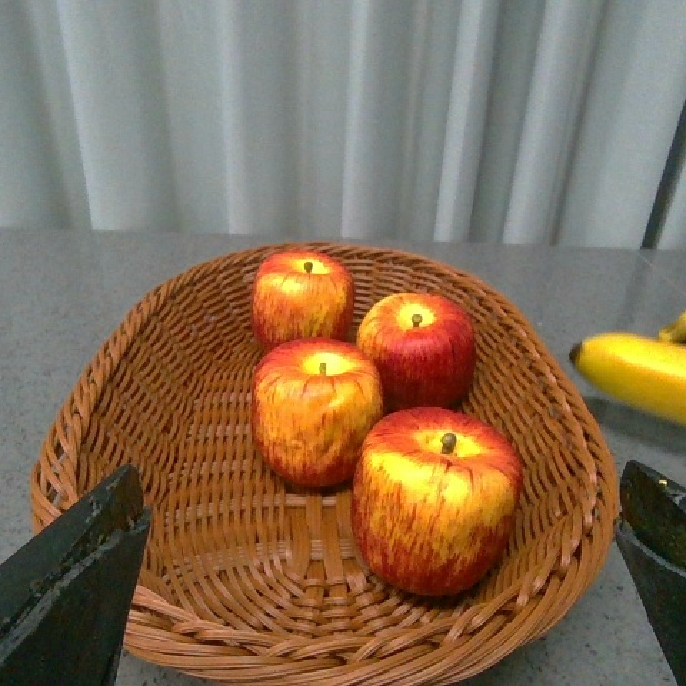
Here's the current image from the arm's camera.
<question>Which vertical direction in the frame gets the wicker basket at <255, 592> over to the apple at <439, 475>? Return JSON.</question>
<answer>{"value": "up"}</answer>
<question>Is the apple narrower than 8 cm or not? Return JSON.</question>
<answer>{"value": true}</answer>
<question>From the camera's view, compared with the apple, is the wicker basket at <255, 592> right or left? Return JSON.</question>
<answer>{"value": "left"}</answer>
